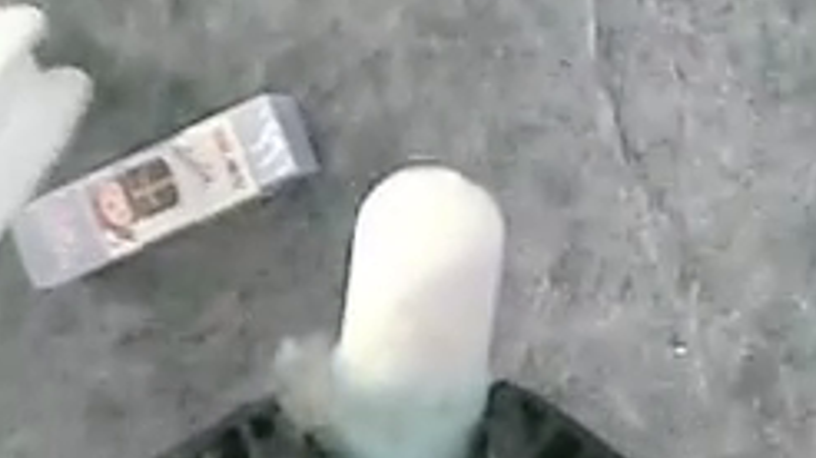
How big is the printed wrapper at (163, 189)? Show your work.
Actual size ≈ 6.5 cm
Opposite edges: (18, 255), (305, 126)
Apparent size = √((305 − 18)² + (255 − 126)²) = 315 px
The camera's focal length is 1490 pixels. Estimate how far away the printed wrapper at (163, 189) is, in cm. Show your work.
Depth = focal length × actual size / apparent size = 1490 × 6.5 / 315 = 30.7 cm
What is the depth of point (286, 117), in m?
0.292
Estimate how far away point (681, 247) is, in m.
0.280
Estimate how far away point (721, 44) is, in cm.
28.0
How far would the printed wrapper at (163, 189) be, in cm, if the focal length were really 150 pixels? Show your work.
Depth = focal length × actual size / apparent size = 150 × 6.5 / 315 = 3.1 cm
